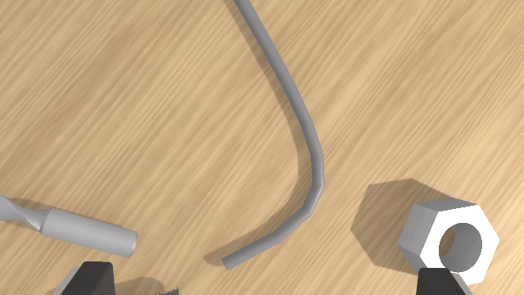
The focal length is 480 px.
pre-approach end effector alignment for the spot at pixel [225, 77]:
Left 0.7 in, up 1.4 in.
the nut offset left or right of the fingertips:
Right 4.0 in.
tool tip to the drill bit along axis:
2.8 in.
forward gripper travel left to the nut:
4.7 in.
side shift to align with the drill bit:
Left 3.0 in.
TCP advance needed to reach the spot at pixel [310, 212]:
4.1 in.
